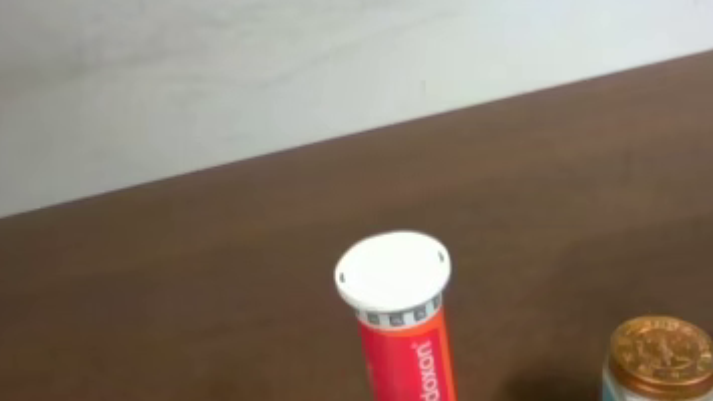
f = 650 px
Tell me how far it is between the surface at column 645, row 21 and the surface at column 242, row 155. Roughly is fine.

399 millimetres

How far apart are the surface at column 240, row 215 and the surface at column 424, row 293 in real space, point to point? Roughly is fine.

373 millimetres

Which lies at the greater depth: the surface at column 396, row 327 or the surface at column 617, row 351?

the surface at column 617, row 351

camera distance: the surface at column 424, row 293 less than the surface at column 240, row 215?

yes

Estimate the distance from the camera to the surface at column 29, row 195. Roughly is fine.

608 millimetres

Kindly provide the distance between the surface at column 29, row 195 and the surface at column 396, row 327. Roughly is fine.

540 millimetres

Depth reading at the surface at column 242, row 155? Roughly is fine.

622 millimetres

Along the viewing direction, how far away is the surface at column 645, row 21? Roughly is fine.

621 millimetres

